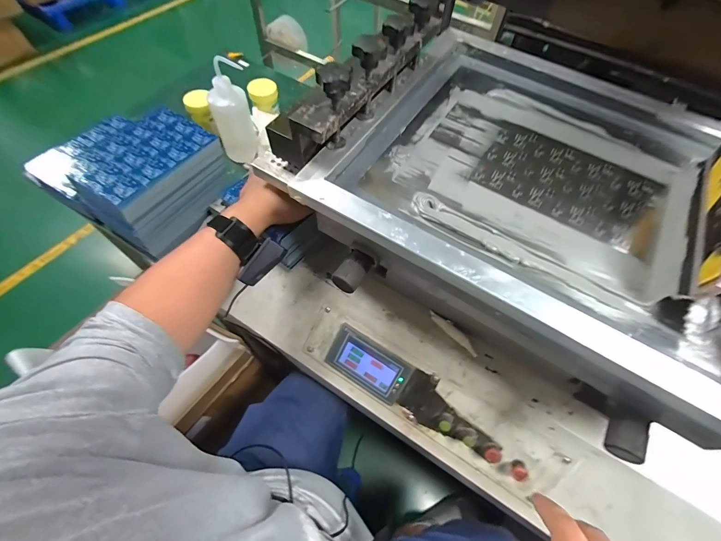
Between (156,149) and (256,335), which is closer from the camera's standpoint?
(156,149)

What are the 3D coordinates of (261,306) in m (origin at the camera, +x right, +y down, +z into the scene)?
(-0.188, 0.068, 0.628)

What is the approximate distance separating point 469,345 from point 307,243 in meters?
0.30

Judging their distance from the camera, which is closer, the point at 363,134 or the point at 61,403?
the point at 61,403

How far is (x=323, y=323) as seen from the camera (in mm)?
579

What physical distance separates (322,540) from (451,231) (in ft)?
1.15

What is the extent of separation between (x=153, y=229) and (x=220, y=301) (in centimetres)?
20.8

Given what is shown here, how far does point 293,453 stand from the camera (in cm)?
59.3

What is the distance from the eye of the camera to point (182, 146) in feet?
1.76

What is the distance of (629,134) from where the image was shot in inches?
18.20

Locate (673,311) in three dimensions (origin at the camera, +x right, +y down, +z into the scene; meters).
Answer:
(0.317, 0.041, 0.334)

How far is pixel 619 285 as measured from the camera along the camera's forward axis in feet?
1.12

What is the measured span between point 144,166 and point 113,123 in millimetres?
261

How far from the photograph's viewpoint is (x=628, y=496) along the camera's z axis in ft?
1.49

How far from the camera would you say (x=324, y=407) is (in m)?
0.66

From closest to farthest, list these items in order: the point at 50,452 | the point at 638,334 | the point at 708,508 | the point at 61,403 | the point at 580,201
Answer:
1. the point at 50,452
2. the point at 61,403
3. the point at 638,334
4. the point at 580,201
5. the point at 708,508

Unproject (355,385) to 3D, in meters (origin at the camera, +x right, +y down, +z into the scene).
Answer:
(-0.009, 0.203, 0.581)

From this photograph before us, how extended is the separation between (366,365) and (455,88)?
0.46 meters

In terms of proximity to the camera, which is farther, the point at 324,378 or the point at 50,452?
the point at 324,378

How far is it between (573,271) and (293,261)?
0.39 m

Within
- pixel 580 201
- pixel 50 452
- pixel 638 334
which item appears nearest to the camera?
pixel 50 452

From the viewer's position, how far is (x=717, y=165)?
355 millimetres

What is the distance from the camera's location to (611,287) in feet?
1.11
